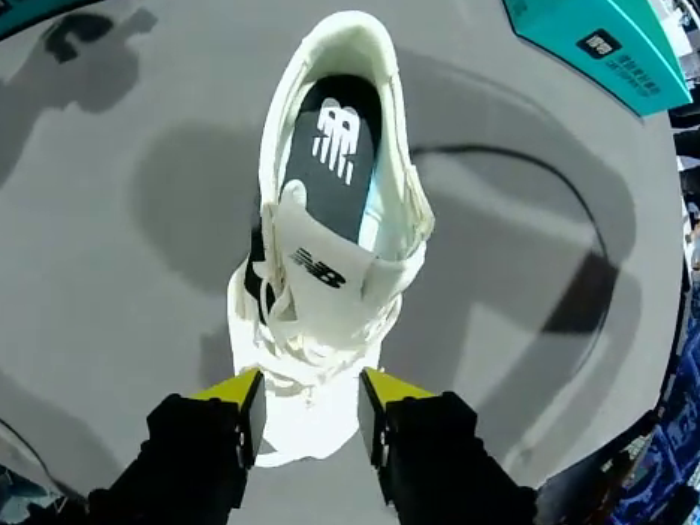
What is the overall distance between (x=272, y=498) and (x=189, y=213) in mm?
283

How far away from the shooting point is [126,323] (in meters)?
0.213

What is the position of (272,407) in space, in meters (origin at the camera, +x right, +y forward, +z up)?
(-0.047, 0.185, -0.094)

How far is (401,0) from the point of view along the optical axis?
250 mm

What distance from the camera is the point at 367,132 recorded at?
202mm

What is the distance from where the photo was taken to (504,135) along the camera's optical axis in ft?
0.920

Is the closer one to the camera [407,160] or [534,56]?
[407,160]

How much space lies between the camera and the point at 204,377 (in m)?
0.230

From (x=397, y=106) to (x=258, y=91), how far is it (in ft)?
0.444

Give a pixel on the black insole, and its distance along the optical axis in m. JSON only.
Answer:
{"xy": [337, 148], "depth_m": 0.202}

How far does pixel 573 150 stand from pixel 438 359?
11.89 inches

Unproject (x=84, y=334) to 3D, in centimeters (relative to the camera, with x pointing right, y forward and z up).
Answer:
(-23.2, 20.3, -6.6)

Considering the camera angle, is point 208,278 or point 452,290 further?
point 452,290

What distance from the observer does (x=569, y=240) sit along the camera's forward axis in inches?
12.09

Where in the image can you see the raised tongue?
(326, 268)

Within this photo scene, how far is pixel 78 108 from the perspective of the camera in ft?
0.620

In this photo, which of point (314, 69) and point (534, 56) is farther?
point (534, 56)

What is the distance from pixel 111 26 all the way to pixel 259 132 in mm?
223

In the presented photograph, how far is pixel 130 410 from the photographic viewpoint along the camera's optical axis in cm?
21.5
